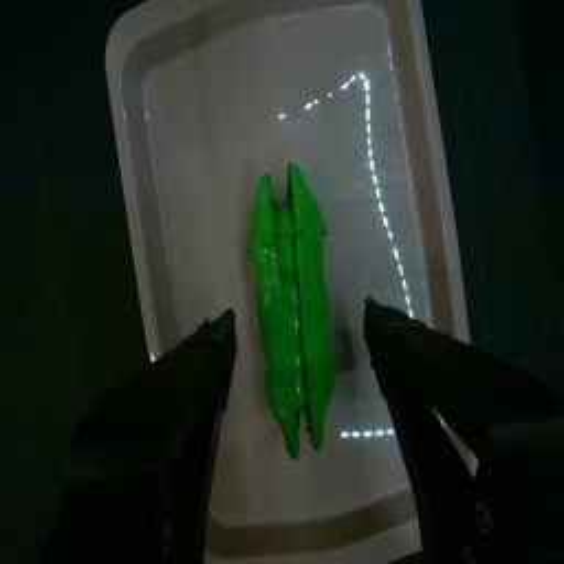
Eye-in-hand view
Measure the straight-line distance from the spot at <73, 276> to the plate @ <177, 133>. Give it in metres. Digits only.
0.082
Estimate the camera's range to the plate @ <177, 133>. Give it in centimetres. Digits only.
17.5
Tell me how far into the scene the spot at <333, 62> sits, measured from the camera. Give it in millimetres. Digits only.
169
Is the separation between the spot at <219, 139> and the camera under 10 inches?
yes
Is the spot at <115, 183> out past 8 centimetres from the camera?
yes
